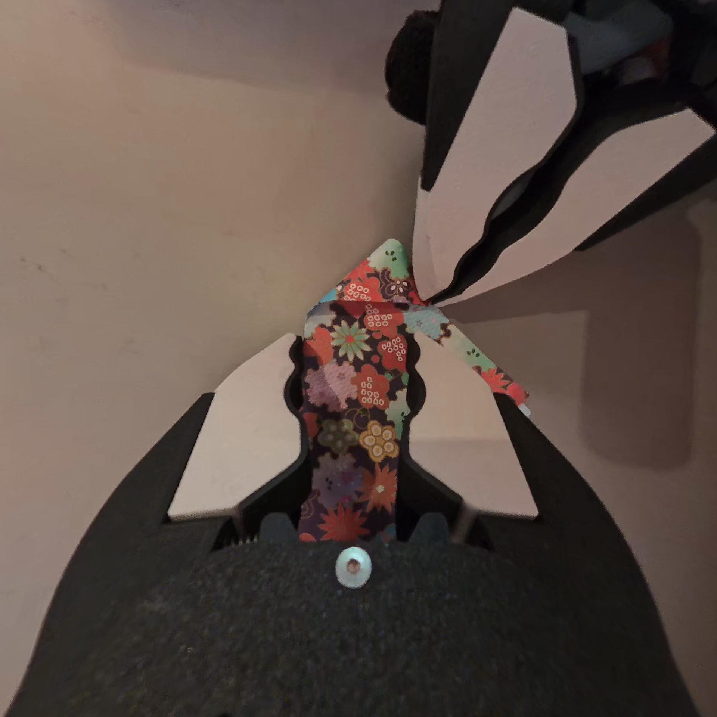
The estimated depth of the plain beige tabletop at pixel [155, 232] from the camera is 6.1in.
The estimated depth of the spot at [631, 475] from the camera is 5.4in.
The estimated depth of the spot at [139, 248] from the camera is 6.1in.
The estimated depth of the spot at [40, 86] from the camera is 6.5in.
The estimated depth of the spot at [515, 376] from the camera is 5.7in.
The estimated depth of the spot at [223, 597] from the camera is 1.8in.
